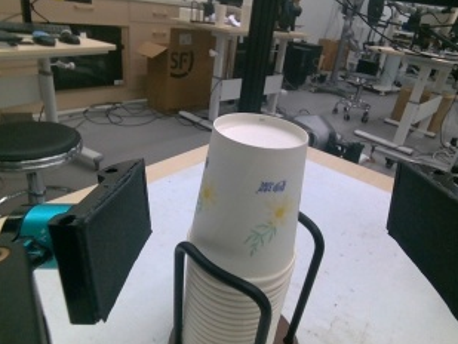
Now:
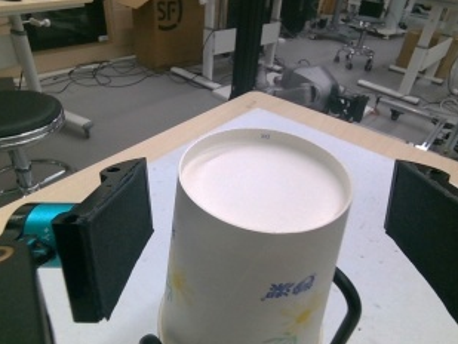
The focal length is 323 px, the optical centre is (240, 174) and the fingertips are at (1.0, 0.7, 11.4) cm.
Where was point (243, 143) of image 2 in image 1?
[248, 122]
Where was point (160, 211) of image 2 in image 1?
[161, 216]
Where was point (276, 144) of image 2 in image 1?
[267, 128]
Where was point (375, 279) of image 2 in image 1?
[351, 272]
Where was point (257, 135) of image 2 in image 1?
[257, 118]
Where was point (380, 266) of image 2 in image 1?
[356, 263]
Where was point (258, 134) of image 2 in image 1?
[258, 118]
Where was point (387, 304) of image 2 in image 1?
[361, 290]
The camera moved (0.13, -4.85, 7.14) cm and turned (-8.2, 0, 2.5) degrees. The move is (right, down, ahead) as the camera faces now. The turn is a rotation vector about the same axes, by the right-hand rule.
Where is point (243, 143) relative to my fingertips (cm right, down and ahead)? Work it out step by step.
Same point in image 1: (248, 122)
Lens distortion: small
Without the rotation = (248, 122) rotated by (8.2, 0, -2.5) degrees = (245, 73)
Parallax in y = 73 - 143 = -70 px
Pixels from centre = 73 - 174 = -101 px
Depth = (focal length * move down - pixels from centre * move ahead) / parallax = (323 * (-4.85) - (-101) * 7.14) / (-70) = (-1566.55 - (-721.14)) / (-70) = -845.41 / (-70) = 12.1 cm
Right of the camera = (x - centre x) * depth / focal length = (243 - 240) * 12.1 / 323 = 0.1 cm
Down from the camera = (y - centre y) * depth / focal length = (143 - 174) * 12.1 / 323 = -1.2 cm
From the fingertips = (right, down, depth) - fingertips = (0.1, -1.2, 12.1) - (1.0, 0.7, 11.4) = (-0.9, -1.9, 0.7) cm
Between the fingers? maybe
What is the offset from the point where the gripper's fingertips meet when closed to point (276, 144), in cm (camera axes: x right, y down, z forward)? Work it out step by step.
Same point in image 1: (267, 128)
Lens distortion: small
Without the rotation = (267, 128) rotated by (8.2, 0, -2.5) degrees = (265, 78)
Parallax in y = 78 - 144 = -66 px
Pixels from centre = 78 - 174 = -96 px
Depth = (focal length * move down - pixels from centre * move ahead) / parallax = (323 * (-4.85) - (-96) * 7.14) / (-66) = (-1566.55 - (-685.44)) / (-66) = -881.11 / (-66) = 13.4 cm
Right of the camera = (x - centre x) * depth / focal length = (276 - 240) * 13.4 / 323 = 1.5 cm
Down from the camera = (y - centre y) * depth / focal length = (144 - 174) * 13.4 / 323 = -1.2 cm
From the fingertips = (right, down, depth) - fingertips = (1.5, -1.2, 13.4) - (1.0, 0.7, 11.4) = (0.5, -1.9, 2.0) cm
Between the fingers? no
